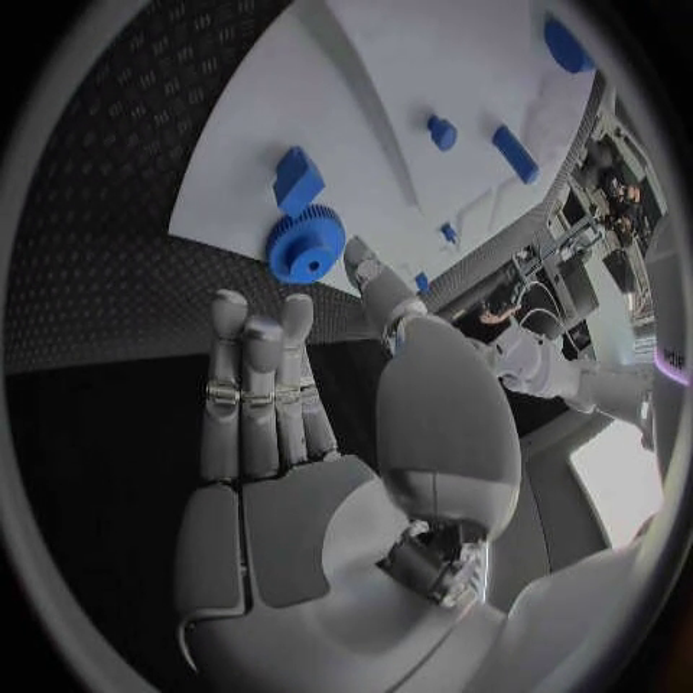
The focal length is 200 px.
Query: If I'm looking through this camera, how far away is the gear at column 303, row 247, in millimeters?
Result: 122 mm
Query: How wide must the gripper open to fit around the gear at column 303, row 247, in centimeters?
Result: 5.8 cm
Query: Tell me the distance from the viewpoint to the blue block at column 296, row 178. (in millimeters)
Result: 73 mm
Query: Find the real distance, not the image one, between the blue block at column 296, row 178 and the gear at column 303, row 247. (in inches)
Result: 1.9 in
